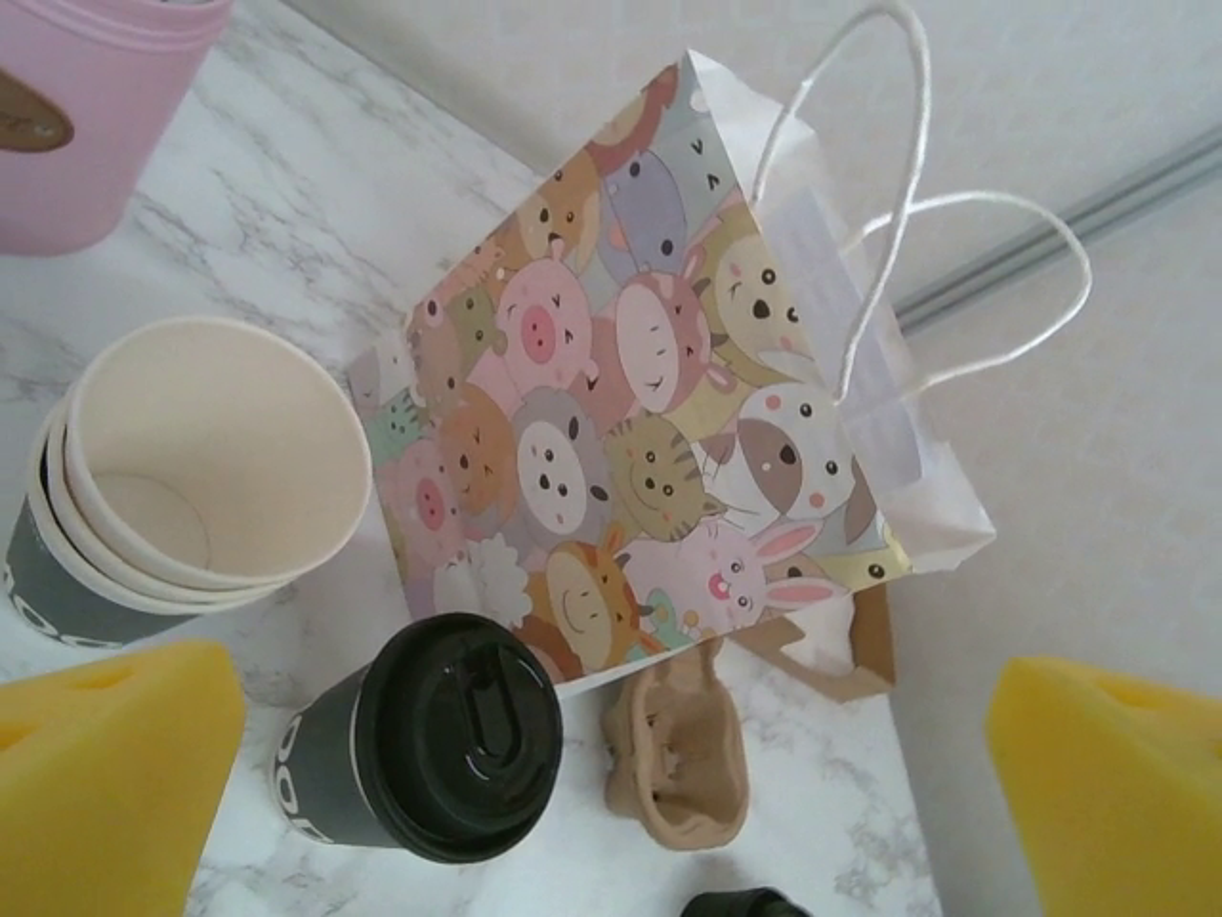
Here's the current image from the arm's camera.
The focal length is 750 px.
From where the picture was taken, the bag @ (625, 472) is about 303 millimetres away.
The width of the cup @ (426, 755) is 110 millimetres.
The depth of the cup @ (426, 755) is 249 millimetres.
